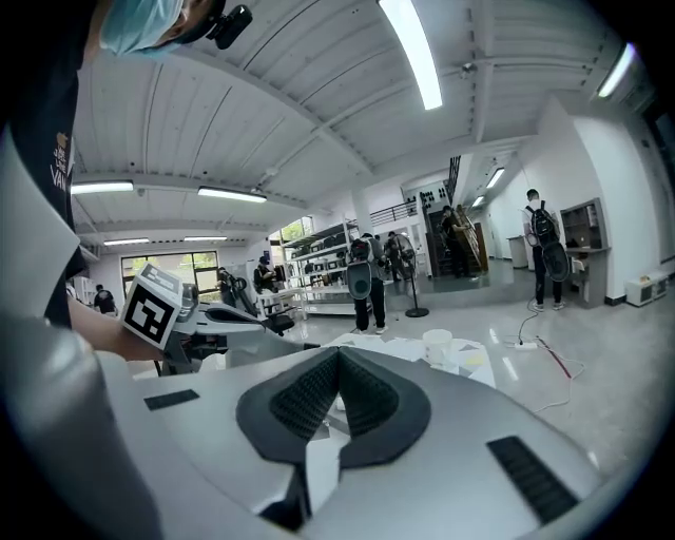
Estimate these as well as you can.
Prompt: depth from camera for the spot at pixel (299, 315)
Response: about 12.3 feet

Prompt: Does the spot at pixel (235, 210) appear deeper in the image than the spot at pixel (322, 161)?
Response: yes

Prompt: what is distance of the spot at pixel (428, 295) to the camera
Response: about 8.8 feet

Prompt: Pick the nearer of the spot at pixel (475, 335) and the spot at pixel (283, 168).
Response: the spot at pixel (475, 335)

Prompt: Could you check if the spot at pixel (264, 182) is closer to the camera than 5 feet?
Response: no

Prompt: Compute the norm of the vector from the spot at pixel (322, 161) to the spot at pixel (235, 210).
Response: about 7.9 feet

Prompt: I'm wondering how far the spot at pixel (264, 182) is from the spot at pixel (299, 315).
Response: about 9.9 feet

